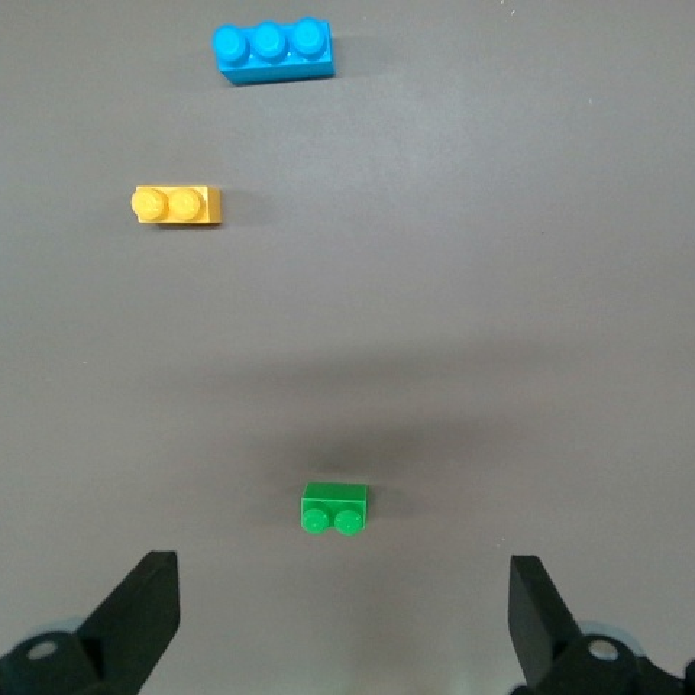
To hide the yellow block near (157, 203), which half of the photo should you cover, the right or left?

Left.

Scanning the photo from its right edge to its left, does the centre come after or before the yellow block near (157, 203)?

Before.

